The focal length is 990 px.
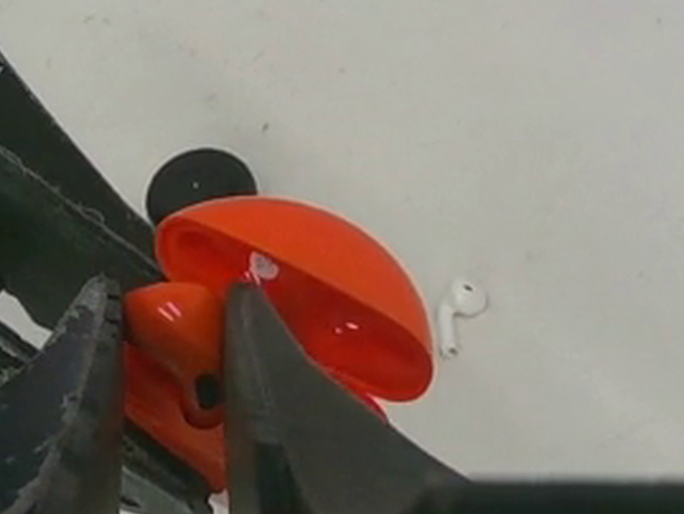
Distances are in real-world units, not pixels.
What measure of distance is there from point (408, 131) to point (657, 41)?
120 millimetres

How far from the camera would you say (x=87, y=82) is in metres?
0.490

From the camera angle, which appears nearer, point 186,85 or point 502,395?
point 502,395

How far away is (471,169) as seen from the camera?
0.439 m

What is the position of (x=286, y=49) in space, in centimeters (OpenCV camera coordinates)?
(-2.8, -10.3, 48.9)

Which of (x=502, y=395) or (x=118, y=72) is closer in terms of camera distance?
(x=502, y=395)

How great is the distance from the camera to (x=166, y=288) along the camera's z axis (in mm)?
143

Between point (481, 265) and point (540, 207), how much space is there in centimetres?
3.7

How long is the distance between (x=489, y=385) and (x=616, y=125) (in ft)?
0.447

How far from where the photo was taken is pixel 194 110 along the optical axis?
1.552 ft

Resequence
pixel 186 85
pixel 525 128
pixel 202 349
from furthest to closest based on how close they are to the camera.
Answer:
pixel 186 85 → pixel 525 128 → pixel 202 349

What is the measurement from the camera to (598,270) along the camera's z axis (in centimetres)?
40.6

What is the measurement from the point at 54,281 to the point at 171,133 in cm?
29.1

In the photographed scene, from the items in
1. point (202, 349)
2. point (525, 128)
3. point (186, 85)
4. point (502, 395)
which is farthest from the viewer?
point (186, 85)

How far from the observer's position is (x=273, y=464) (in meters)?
0.085

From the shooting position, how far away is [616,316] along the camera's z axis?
39.5cm

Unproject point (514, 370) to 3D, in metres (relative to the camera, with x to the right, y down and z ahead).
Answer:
(0.063, 0.041, 0.386)

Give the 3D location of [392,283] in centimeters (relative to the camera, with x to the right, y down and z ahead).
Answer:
(0.7, 0.4, 14.7)

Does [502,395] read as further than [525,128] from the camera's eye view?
No

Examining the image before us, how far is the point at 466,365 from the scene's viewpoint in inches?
15.30

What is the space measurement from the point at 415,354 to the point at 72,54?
0.404 meters

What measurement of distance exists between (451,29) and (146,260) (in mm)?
349

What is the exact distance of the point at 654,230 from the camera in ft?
1.359
